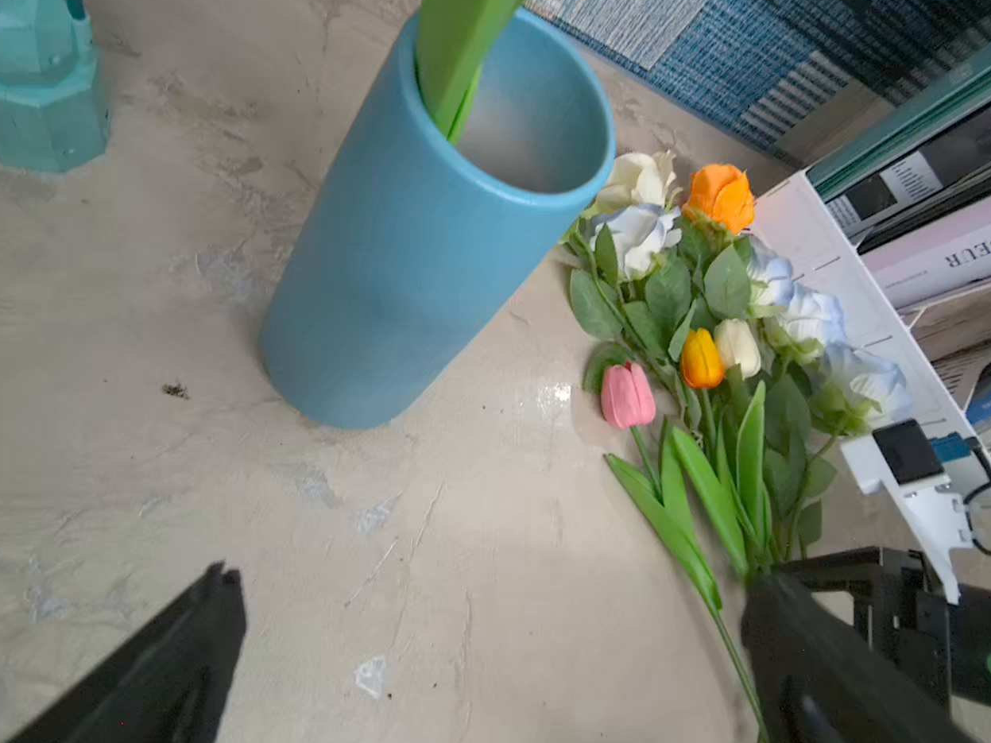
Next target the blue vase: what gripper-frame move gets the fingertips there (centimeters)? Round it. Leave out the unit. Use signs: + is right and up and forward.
-2, 4, 8

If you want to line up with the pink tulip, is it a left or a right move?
right

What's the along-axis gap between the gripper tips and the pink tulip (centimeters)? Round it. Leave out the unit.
24

